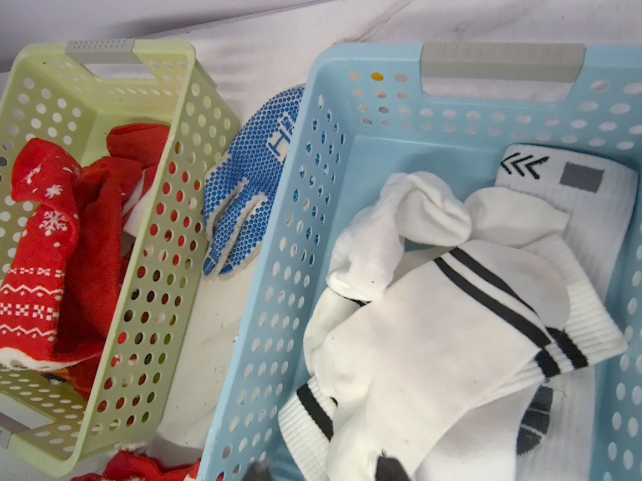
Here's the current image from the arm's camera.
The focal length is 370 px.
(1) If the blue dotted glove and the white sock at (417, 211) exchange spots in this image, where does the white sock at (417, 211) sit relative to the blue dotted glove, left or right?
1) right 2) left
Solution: 2) left
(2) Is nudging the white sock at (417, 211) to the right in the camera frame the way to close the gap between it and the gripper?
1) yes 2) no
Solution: 2) no
